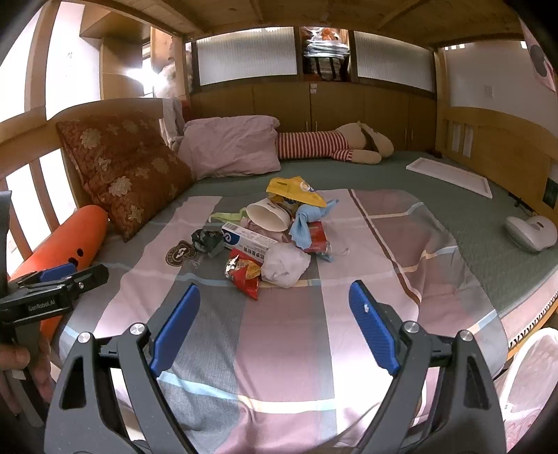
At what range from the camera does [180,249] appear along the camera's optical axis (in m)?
0.452

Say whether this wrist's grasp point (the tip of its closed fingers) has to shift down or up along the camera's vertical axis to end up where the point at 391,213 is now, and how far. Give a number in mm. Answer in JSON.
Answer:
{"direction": "up", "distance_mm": 75}

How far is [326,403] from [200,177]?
3.042 ft

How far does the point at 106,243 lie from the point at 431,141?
205.8 centimetres

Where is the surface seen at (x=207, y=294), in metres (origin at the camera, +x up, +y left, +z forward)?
(-0.114, 0.117, 0.341)

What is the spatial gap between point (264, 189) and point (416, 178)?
676 millimetres

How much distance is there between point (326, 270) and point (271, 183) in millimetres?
188

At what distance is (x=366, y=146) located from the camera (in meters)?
1.031

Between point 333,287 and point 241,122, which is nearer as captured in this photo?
point 333,287

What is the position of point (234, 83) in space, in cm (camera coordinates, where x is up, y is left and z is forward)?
(100.7, 29.3, 124.5)

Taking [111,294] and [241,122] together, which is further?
[241,122]

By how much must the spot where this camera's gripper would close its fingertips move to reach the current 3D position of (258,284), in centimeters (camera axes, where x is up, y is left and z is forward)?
(-6.1, 3.2, 22.9)

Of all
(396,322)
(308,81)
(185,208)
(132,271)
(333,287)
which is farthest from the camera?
(308,81)

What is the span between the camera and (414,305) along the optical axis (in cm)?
25.9

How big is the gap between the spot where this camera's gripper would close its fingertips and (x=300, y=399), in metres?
0.173

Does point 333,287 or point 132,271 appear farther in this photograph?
point 132,271

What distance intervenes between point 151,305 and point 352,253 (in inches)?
15.47

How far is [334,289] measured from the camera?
1.103 feet

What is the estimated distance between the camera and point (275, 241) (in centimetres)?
39.7

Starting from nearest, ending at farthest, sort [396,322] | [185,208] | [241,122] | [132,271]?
1. [396,322]
2. [132,271]
3. [185,208]
4. [241,122]

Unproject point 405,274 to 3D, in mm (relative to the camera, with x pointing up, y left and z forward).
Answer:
(-87, -239, 341)

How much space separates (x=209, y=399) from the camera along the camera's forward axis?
0.184 meters

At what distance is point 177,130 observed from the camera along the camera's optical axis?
1.114m

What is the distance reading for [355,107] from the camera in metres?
1.242

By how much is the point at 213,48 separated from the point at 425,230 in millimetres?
1685

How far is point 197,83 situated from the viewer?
1.237 m

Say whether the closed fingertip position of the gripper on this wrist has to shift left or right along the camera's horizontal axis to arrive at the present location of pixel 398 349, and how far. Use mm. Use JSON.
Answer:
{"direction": "right", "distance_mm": 45}
